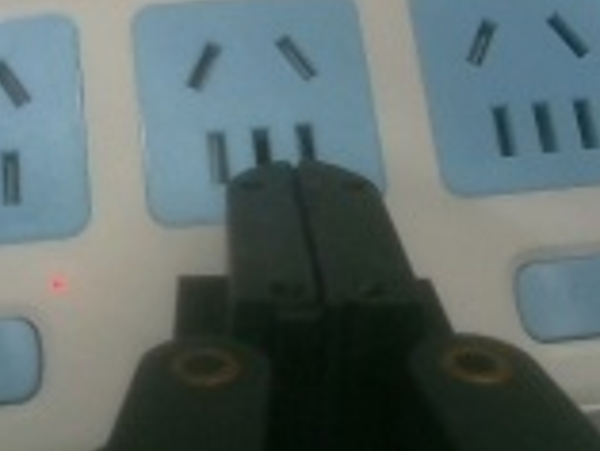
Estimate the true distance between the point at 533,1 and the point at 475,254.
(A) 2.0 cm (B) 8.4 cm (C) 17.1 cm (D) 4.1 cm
D
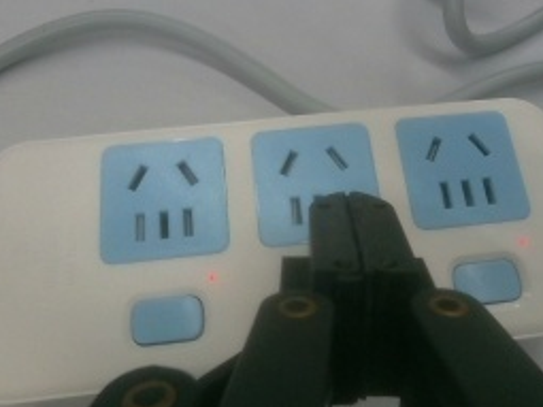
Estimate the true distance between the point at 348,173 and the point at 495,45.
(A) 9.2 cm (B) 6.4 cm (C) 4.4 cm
A
